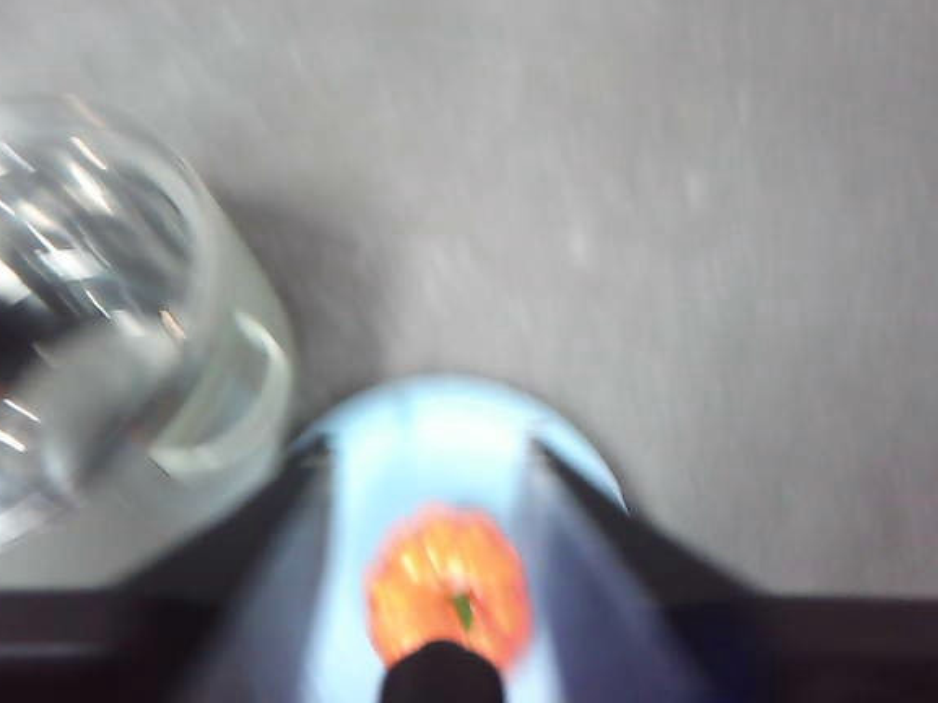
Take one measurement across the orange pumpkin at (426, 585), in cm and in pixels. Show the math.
Real span: about 6.9 cm
Endpoints: (368, 583), (525, 590)
Apparent span = sqrt((525 - 368)^2 + (590 - 583)^2) = 157 px
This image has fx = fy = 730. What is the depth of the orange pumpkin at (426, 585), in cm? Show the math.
Distance = focal length * real span / apparent span = 730 * 6.9 / 157 = 32.1 cm
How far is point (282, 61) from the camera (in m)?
0.60
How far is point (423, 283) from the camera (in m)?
0.47
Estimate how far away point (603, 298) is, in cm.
45.0
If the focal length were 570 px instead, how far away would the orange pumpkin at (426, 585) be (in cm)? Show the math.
Distance = focal length * real span / apparent span = 570 * 6.9 / 157 = 25.1 cm
